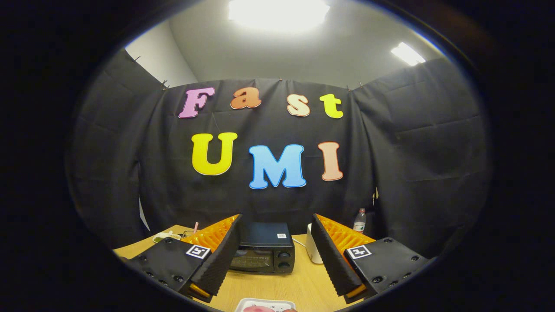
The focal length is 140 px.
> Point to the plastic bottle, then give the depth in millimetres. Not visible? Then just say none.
(359, 221), 547 millimetres
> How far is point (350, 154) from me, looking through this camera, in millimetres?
974 millimetres
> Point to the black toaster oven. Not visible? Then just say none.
(265, 253)
